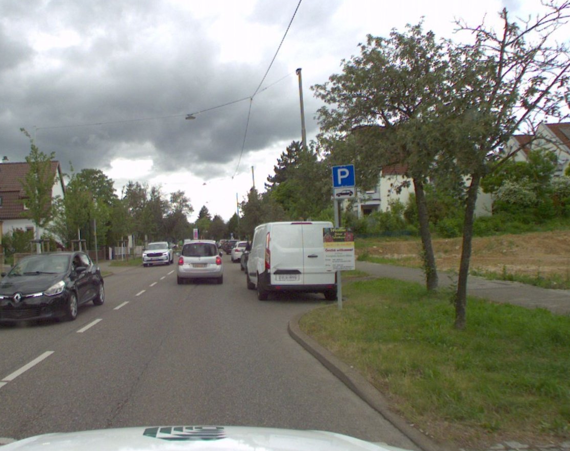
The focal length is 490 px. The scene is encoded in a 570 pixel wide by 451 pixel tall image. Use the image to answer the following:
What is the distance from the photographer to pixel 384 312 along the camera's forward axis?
9625 mm

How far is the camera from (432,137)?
6.92 meters

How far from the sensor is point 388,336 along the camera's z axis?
7.22 m

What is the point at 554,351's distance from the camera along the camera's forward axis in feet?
20.3

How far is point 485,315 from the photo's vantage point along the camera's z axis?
8.32 m

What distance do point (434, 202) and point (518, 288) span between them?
34.9 meters

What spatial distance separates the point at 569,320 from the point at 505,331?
1.06 metres

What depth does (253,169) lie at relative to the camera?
62.8 metres

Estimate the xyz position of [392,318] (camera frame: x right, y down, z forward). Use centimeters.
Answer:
(172, 158, 901)

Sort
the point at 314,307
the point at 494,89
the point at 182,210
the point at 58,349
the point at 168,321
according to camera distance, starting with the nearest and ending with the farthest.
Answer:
the point at 58,349 < the point at 494,89 < the point at 168,321 < the point at 314,307 < the point at 182,210

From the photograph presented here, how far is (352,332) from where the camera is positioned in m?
7.66

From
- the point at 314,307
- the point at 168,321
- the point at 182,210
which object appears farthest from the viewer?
the point at 182,210

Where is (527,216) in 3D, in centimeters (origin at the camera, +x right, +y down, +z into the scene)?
(1966, -64, 4751)

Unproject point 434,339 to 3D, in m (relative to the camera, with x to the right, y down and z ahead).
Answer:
(1.78, 1.42, 6.73)

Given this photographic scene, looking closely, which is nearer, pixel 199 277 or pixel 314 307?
pixel 314 307

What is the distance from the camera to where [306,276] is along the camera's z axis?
12.2 metres

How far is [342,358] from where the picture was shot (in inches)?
243

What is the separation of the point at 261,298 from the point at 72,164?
16448 mm

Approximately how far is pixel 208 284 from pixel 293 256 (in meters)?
5.96

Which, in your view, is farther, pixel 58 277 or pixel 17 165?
pixel 17 165

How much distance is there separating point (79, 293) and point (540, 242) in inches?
1095

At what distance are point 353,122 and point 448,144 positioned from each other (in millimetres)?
4245

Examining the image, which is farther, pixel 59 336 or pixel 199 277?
pixel 199 277
